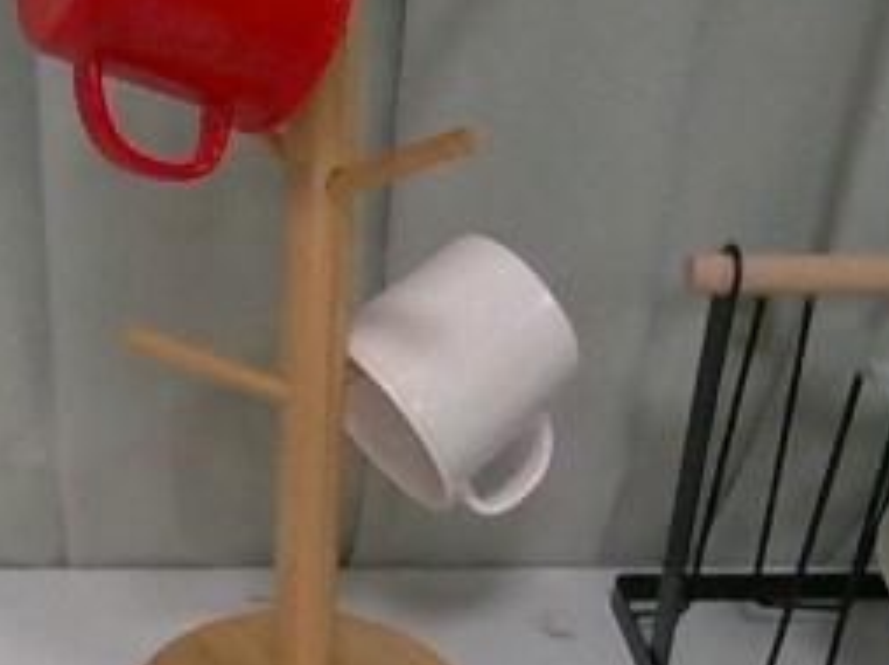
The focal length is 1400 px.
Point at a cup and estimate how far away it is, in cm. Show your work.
Position in the image: (460, 351)
Opposite edges: (373, 459), (562, 308)
Apparent size = √((562 − 373)² + (459 − 308)²) = 242 px
True size ≈ 8.1 cm
Depth = focal length × true size ÷ apparent size = 1400 × 8.1 ÷ 242 = 46.9 cm
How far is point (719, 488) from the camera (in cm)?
57.9
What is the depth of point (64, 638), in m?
0.574
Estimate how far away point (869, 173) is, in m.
0.507
